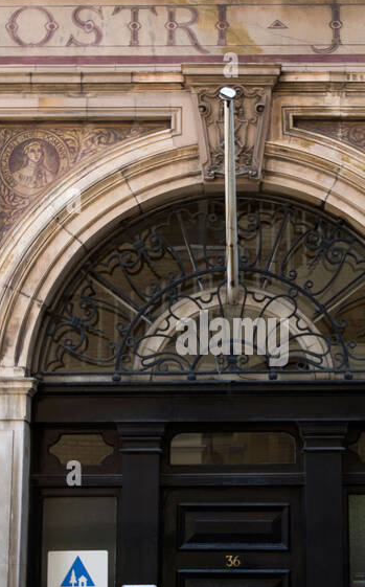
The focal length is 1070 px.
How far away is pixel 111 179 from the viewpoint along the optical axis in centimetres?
1055

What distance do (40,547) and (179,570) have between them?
1356mm

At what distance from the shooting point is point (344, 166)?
1048 centimetres

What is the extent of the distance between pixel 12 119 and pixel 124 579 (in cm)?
458

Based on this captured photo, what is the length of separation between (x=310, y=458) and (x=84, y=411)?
2229 mm

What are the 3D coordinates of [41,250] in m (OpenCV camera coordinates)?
(-1.35, -0.40, 10.42)

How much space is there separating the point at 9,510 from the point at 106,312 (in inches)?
85.8

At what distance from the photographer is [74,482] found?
10.2 metres

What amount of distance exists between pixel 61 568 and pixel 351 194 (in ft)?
15.0

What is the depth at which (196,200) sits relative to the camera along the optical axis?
10854 millimetres

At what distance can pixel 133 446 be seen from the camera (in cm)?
1023

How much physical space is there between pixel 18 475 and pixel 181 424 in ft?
5.35

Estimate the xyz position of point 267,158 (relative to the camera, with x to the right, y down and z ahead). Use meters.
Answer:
(0.83, -1.30, 10.56)

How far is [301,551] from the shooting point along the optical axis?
10.0m

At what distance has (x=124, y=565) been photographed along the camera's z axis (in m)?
9.94

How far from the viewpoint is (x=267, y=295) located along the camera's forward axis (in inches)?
418

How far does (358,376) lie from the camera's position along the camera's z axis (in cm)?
1032

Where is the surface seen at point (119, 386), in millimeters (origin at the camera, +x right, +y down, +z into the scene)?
(-605, 903, 10344)
